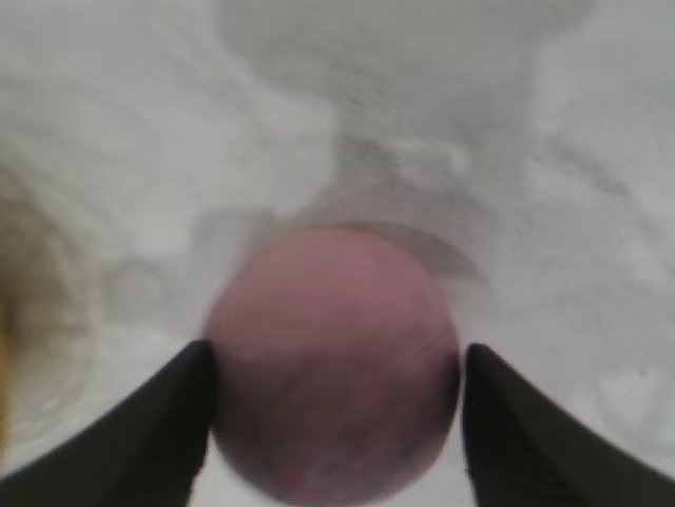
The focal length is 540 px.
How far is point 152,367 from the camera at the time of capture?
5.87 inches

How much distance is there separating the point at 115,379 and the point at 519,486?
0.110 meters

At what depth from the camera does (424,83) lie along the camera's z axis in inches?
4.81

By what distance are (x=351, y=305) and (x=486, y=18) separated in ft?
0.224

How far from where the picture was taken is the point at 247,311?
0.110 m

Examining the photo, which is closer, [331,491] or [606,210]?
[331,491]

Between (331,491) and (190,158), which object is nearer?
(331,491)

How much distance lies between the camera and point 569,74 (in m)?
0.119

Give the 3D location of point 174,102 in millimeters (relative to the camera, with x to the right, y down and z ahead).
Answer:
(-39, -33, 129)

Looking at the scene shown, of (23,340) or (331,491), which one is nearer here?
(331,491)

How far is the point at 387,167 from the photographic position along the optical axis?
12.8 cm

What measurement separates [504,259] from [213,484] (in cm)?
10.5

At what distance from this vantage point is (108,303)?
0.145 m

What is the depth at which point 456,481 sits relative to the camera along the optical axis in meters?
0.149

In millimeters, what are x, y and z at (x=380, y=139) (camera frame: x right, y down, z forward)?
(9, -24, 126)

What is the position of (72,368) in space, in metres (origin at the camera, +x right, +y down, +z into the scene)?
(-0.074, 0.035, 0.151)

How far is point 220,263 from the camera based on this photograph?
138 millimetres

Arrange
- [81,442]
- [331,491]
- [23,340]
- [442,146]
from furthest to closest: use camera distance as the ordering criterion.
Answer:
[23,340] → [442,146] → [331,491] → [81,442]

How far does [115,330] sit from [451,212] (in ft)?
0.309

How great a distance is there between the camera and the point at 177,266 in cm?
14.0

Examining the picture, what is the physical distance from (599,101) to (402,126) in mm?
43

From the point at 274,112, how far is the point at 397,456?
0.080m

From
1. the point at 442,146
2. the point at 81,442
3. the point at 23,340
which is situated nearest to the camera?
the point at 81,442
